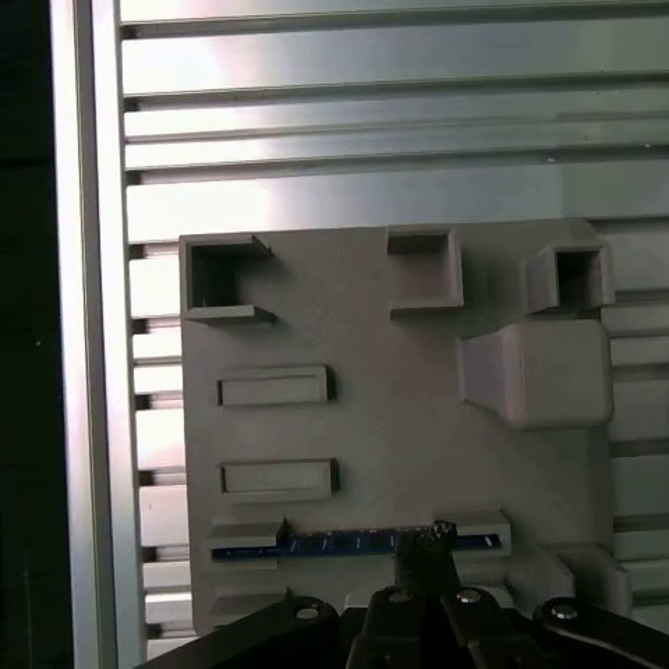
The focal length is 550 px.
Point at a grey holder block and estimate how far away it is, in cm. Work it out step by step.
Position in the image: (540, 372)
Opposite edges: (533, 321), (536, 428)
Apparent size = sqrt((536 - 533)**2 + (428 - 321)**2) = 107 px
Physical size ~ 2.8 cm
Distance from the camera = focal length * physical size / apparent size = 550 * 2.8 / 107 = 14.4 cm
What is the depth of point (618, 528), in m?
0.290
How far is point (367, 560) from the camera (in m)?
0.279
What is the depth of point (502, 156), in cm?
29.4
